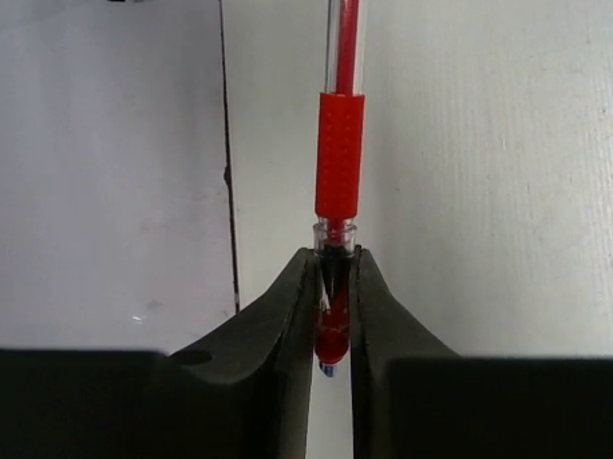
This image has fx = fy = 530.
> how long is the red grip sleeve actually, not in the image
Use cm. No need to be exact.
3
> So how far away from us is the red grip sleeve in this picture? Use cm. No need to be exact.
12
